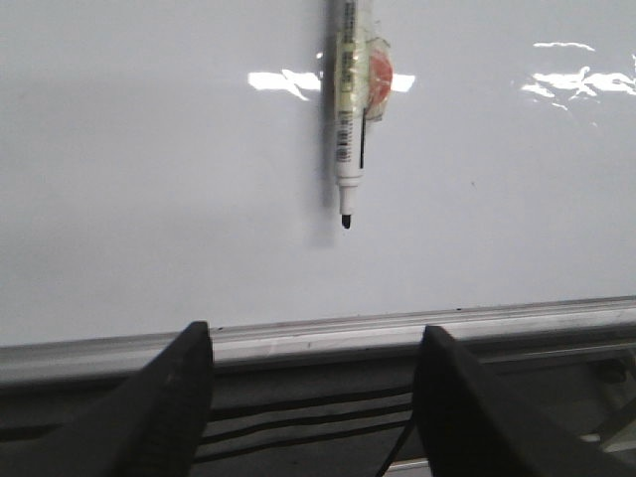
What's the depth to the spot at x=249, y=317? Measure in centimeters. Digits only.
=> 27
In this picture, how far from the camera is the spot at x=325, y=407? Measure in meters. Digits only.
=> 0.41
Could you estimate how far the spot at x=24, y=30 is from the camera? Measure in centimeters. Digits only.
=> 22
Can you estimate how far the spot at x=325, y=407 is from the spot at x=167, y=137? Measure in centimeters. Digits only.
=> 27
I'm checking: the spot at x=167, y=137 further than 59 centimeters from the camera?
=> No
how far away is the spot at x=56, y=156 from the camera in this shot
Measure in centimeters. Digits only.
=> 23
